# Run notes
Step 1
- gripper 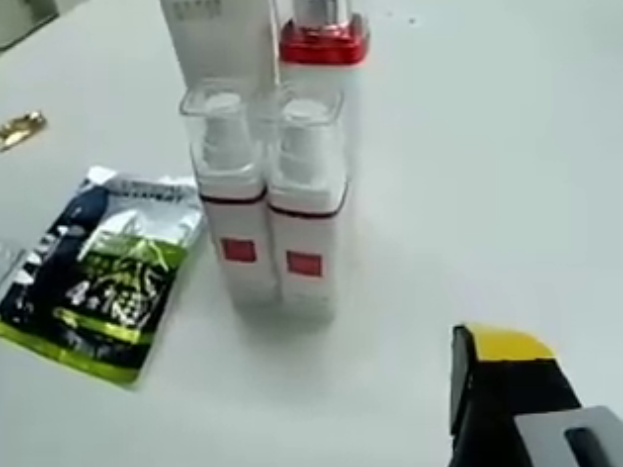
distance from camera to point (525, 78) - 380 millimetres
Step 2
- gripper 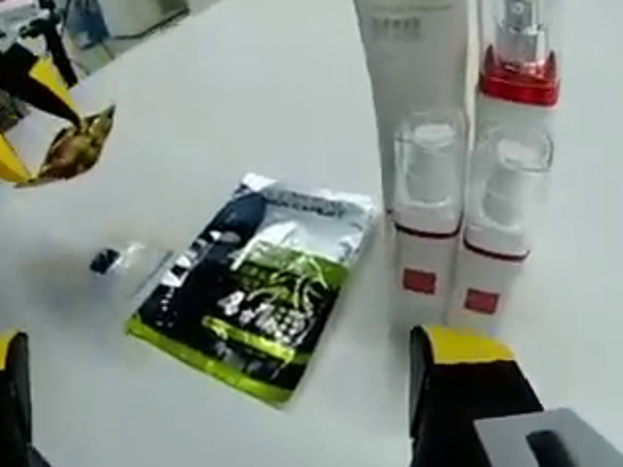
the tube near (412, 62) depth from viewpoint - 176 millimetres
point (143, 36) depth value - 3258 millimetres
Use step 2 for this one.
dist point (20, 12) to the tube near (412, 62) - 754 millimetres
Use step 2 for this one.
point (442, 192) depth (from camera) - 151 millimetres
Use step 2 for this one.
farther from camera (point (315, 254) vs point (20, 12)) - point (20, 12)
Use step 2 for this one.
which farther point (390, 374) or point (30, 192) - point (30, 192)
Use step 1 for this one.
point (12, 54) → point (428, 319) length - 772 millimetres
